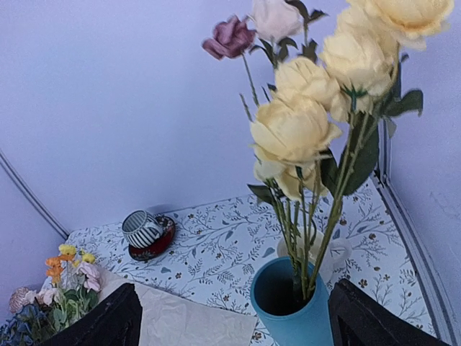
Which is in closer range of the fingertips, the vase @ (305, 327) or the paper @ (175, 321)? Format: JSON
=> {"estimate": "vase"}
